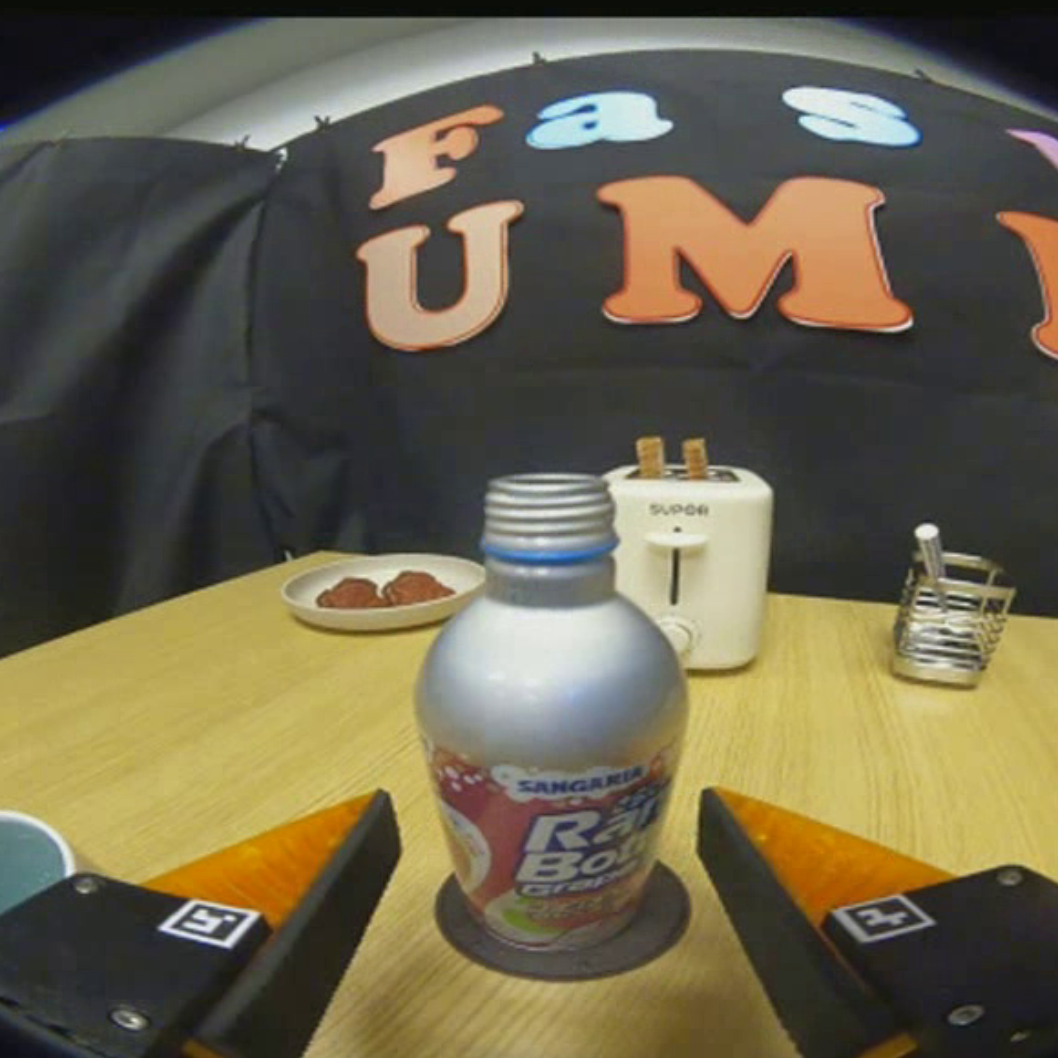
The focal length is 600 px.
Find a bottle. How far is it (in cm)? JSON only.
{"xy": [551, 725], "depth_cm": 12.6}
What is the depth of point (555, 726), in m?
0.126
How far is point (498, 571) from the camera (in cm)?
13.5
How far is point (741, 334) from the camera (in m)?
0.620
